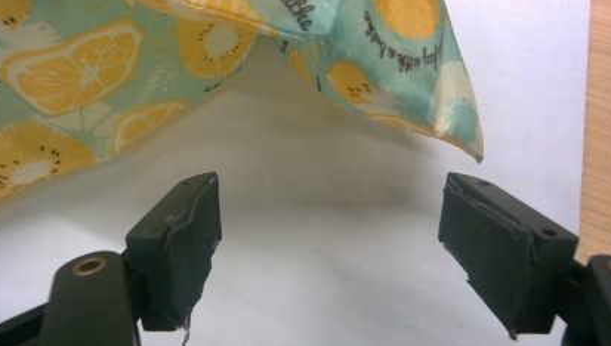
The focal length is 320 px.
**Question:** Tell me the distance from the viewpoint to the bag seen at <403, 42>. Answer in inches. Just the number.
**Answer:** 3.3

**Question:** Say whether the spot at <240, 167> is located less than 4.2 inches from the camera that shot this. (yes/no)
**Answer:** No

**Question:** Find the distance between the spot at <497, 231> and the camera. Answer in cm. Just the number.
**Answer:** 7.6

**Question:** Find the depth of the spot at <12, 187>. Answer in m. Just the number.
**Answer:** 0.133

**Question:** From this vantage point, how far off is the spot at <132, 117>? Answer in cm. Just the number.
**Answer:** 15.3

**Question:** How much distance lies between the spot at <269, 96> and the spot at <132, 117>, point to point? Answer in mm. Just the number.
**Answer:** 79

